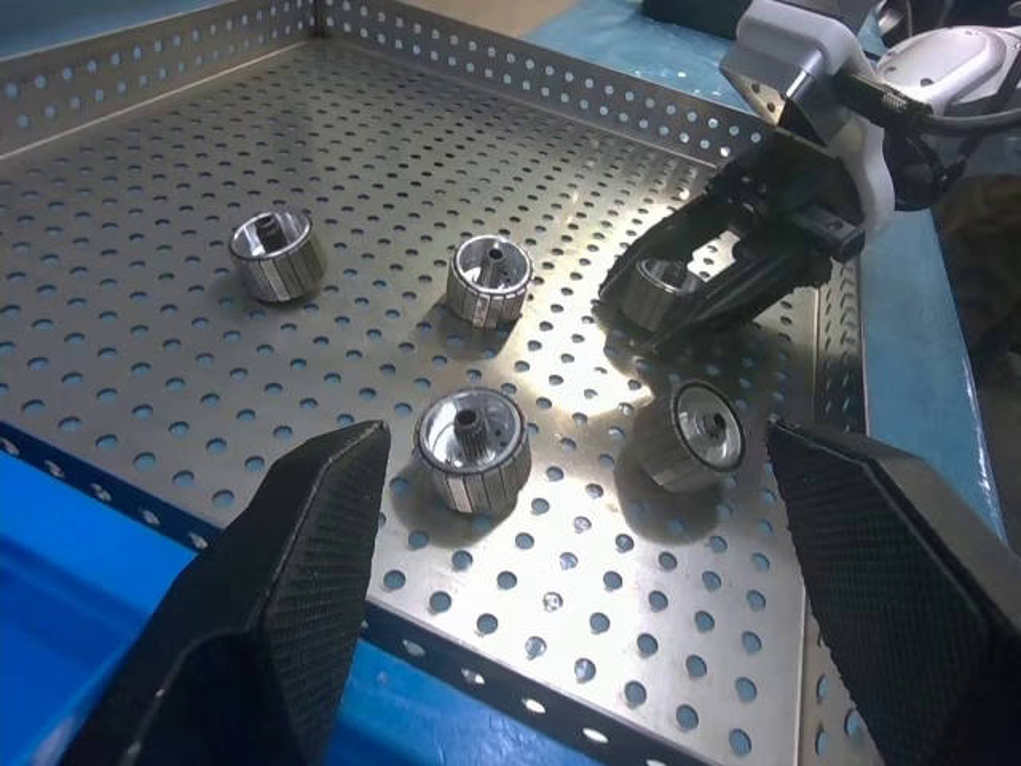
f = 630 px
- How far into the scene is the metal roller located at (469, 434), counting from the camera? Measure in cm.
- Maybe 19.2 cm.
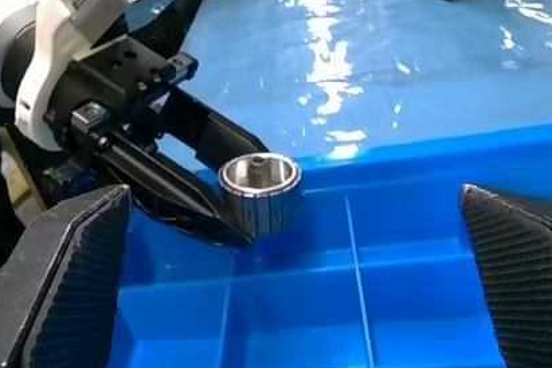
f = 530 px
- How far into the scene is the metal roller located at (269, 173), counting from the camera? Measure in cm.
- Maybe 22.9 cm.
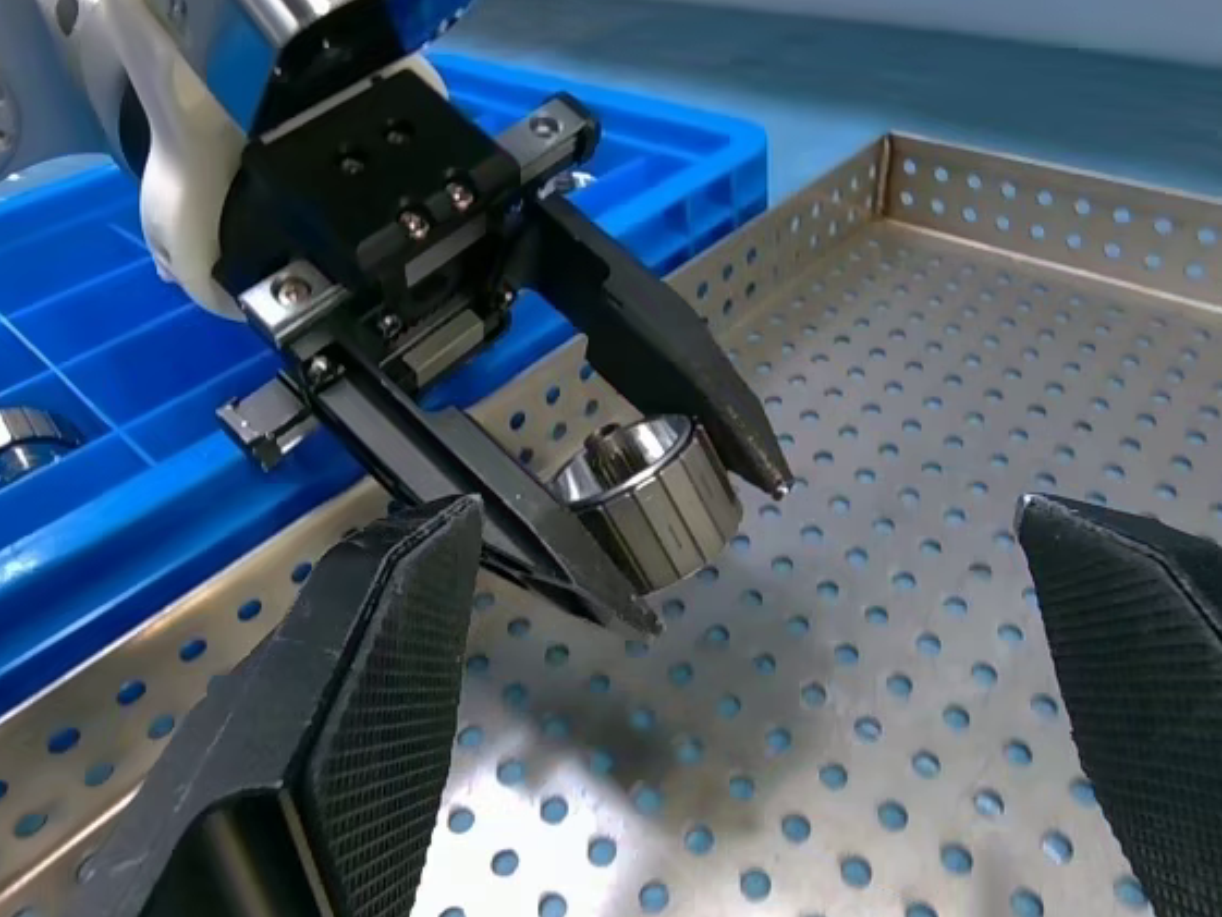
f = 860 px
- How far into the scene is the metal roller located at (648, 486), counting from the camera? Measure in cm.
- Maybe 15.4 cm.
